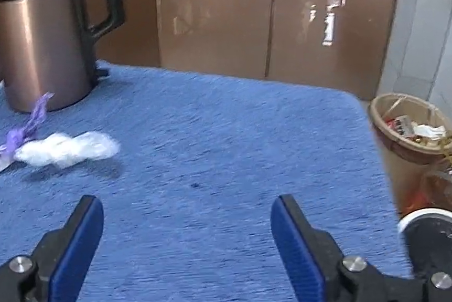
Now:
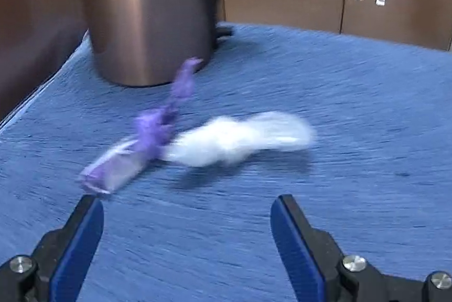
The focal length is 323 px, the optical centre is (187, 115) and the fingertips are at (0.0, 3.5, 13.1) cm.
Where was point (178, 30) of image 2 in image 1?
[61, 71]
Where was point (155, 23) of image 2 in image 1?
[44, 66]
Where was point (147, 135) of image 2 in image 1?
[12, 144]
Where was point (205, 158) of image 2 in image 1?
[42, 161]
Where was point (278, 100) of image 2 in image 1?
[120, 126]
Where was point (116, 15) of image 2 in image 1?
[17, 59]
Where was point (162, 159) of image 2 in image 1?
[19, 160]
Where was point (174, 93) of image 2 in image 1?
[32, 116]
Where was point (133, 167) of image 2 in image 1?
[2, 165]
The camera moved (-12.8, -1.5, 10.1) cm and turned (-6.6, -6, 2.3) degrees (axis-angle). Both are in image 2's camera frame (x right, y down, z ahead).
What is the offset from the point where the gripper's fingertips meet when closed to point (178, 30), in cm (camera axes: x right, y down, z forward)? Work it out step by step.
Match in image 1: (61, 71)
Lens distortion: too large to triangulate
Depth by eye ≈ 32.4 cm
Right of the camera ≈ -0.9 cm
Down from the camera ≈ -8.7 cm
Offset = (right, down, depth) - fingertips = (-0.9, -8.7, 32.4) - (0.0, 3.5, 13.1) = (-0.9, -12.2, 19.3) cm
Between the fingers? no
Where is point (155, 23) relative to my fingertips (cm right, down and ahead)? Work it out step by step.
Match in image 1: (44, 66)
Lens distortion: too large to triangulate
Depth by eye ≈ 31.0 cm
Right of the camera ≈ -3.1 cm
Down from the camera ≈ -9.0 cm
Offset = (right, down, depth) - fingertips = (-3.1, -9.0, 31.0) - (0.0, 3.5, 13.1) = (-3.1, -12.5, 17.9) cm
Between the fingers? no
